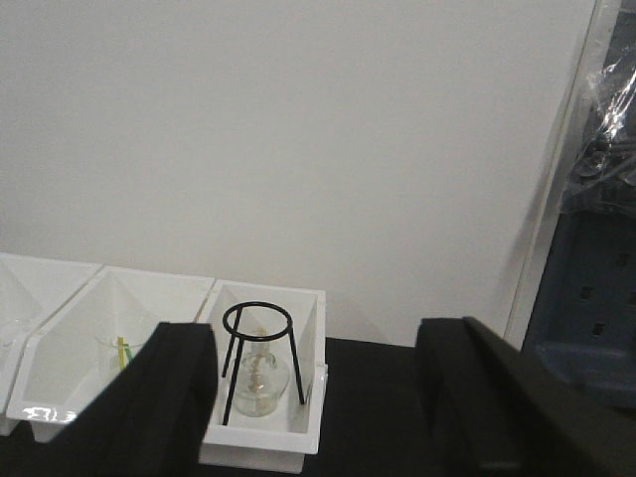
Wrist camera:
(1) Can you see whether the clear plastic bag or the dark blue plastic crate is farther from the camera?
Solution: dark blue plastic crate
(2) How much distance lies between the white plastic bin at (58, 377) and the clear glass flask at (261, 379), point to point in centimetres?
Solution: 22.9
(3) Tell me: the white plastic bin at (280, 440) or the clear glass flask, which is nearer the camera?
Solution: white plastic bin
